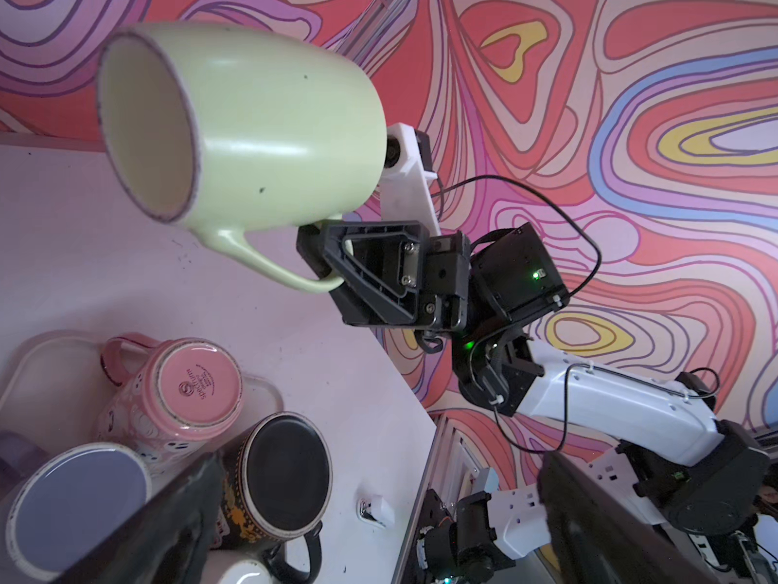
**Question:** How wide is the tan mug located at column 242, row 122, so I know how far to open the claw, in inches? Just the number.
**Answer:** 3.2

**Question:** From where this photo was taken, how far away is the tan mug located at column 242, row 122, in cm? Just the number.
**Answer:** 11.5

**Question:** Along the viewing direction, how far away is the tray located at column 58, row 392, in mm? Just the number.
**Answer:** 296

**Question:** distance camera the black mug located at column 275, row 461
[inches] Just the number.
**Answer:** 11.9

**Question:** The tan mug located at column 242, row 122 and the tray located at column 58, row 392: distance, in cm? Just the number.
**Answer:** 33.6

